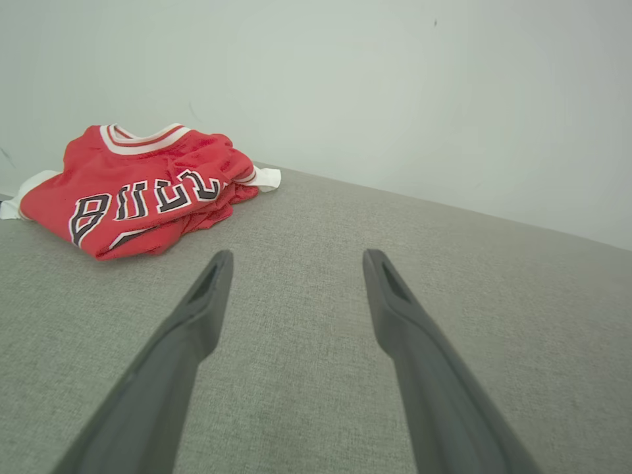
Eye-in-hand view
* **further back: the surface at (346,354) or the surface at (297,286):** the surface at (297,286)
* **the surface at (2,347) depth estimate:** 175 mm
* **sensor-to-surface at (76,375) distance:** 172 mm
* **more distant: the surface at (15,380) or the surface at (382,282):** the surface at (15,380)
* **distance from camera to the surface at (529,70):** 563 mm
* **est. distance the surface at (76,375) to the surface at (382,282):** 191 mm
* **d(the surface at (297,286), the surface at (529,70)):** 583 mm
